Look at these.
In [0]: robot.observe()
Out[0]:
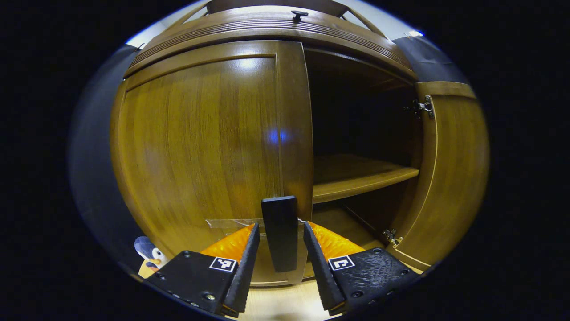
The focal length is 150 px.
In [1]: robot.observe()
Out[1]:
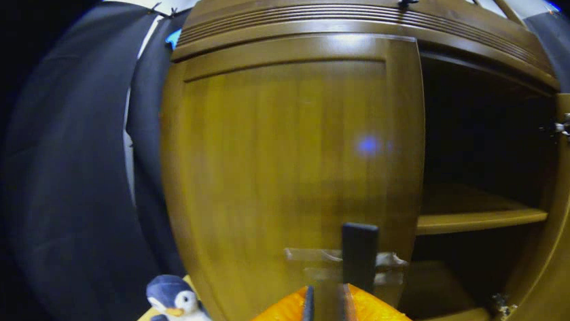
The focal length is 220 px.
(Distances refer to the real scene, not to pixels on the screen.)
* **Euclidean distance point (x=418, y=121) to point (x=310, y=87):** 0.087 m
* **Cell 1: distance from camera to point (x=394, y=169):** 0.150 m
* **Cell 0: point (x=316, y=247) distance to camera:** 0.089 m
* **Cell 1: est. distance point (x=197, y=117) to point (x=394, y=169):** 0.179 m
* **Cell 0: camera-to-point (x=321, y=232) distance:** 0.109 m
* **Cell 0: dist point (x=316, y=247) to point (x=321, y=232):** 0.023 m
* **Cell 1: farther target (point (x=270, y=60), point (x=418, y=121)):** Point (x=270, y=60)
